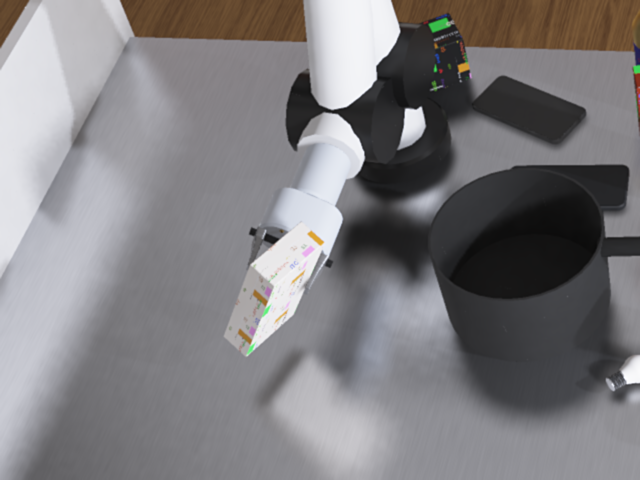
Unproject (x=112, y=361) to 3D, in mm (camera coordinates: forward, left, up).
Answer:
(1889, 257, -150)

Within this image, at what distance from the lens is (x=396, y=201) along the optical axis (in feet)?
6.428

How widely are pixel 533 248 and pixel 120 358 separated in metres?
0.525

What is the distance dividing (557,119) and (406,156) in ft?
0.669

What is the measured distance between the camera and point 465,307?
1.709 meters

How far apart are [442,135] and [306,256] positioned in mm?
382

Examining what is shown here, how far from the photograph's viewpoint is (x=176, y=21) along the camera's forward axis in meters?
3.855

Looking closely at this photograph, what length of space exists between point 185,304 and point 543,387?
477mm

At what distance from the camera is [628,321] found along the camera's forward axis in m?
1.750

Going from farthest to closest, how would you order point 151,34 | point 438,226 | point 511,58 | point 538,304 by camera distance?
1. point 151,34
2. point 511,58
3. point 438,226
4. point 538,304

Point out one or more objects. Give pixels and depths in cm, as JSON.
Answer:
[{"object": "pot", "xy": [523, 258], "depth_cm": 184.3}, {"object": "box", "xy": [273, 288], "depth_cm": 164.3}]

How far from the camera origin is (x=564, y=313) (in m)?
1.691

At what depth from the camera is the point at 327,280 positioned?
1896mm

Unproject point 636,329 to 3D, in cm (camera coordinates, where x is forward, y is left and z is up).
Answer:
(174.0, -36.1, -10.2)

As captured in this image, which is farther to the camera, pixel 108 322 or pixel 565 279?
pixel 108 322

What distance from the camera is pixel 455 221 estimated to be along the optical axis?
5.929 ft

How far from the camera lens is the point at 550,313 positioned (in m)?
1.682

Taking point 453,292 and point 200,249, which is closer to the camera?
point 453,292
